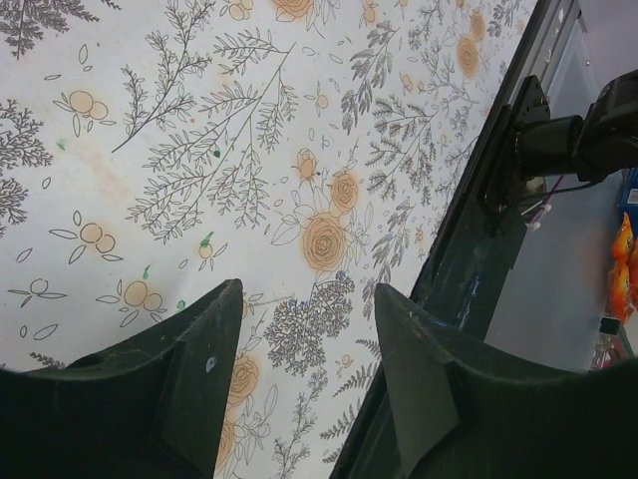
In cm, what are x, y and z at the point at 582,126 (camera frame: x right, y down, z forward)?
(27.7, -11.9, 39.4)

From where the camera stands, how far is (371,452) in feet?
1.044

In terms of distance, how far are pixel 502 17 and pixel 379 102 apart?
0.246 metres

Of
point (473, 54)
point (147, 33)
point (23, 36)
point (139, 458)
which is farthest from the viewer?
point (473, 54)

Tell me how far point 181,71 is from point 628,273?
810mm

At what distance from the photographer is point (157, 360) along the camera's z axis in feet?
0.245

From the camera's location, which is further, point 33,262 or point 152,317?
point 152,317

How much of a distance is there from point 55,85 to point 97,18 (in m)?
0.039

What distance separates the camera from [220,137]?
0.736 ft

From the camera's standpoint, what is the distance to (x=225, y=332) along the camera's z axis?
0.403ft

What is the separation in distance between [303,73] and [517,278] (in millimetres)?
373

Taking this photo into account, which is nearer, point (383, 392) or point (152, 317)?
point (152, 317)

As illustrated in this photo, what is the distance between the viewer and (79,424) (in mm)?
52

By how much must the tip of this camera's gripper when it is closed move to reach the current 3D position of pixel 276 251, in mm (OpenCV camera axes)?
(-21, -12, 102)

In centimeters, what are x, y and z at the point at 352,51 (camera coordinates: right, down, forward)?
(3.0, -14.1, 28.7)

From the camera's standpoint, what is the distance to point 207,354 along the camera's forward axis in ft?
0.337

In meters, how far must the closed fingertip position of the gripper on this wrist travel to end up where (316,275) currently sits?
0.124

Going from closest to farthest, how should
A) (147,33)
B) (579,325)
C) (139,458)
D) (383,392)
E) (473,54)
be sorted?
(139,458) < (147,33) < (383,392) < (473,54) < (579,325)

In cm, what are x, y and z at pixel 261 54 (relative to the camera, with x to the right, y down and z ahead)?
(-3.0, -11.6, 23.9)

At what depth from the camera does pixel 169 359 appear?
3.03 inches

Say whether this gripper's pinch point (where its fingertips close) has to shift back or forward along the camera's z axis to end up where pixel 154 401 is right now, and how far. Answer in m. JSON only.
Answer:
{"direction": "back", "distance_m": 0.081}

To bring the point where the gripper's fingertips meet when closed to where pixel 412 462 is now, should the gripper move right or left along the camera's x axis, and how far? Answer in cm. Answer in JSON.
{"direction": "right", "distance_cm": 2.6}

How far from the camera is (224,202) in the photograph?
0.745ft

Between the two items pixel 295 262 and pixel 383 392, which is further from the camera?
pixel 383 392

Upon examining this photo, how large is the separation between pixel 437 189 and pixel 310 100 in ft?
0.519

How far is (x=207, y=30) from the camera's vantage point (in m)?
0.217

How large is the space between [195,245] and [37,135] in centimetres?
8.8
